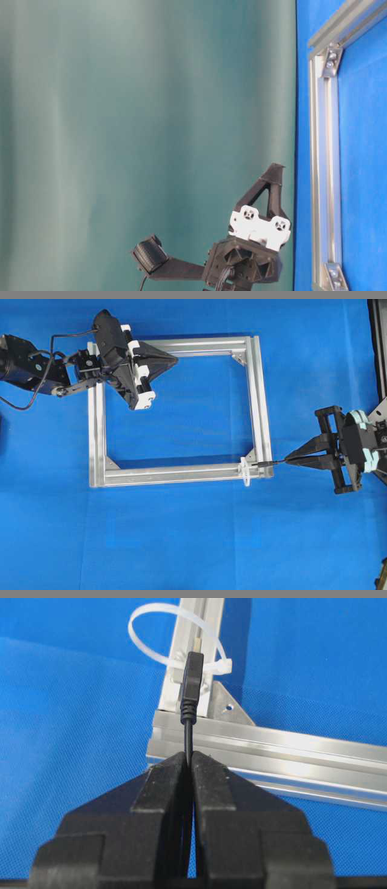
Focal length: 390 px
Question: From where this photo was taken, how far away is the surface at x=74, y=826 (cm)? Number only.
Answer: 7.5

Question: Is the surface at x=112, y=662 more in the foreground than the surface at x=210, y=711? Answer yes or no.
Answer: no

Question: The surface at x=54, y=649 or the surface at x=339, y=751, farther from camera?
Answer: surface at x=54, y=649

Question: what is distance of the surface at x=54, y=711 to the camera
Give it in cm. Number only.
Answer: 25.5

